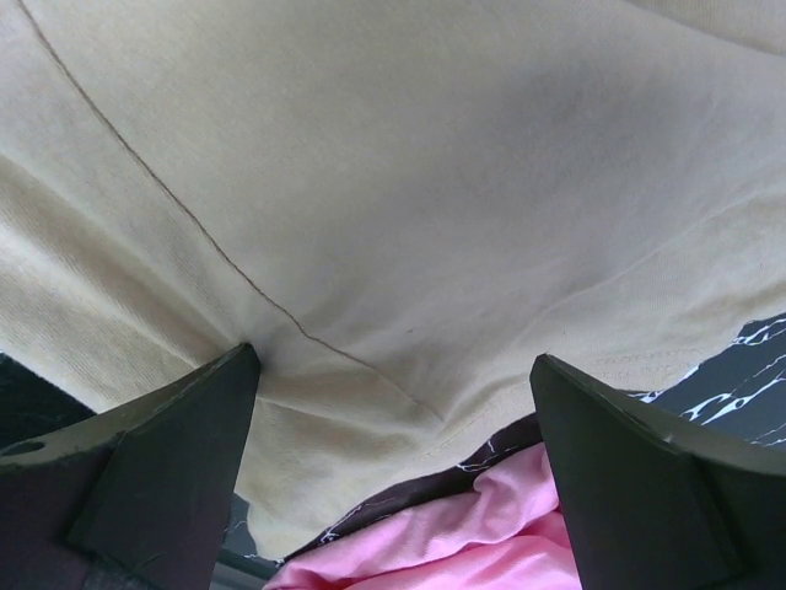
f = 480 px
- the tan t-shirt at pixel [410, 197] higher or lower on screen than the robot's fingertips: higher
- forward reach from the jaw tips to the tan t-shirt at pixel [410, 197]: 23 millimeters
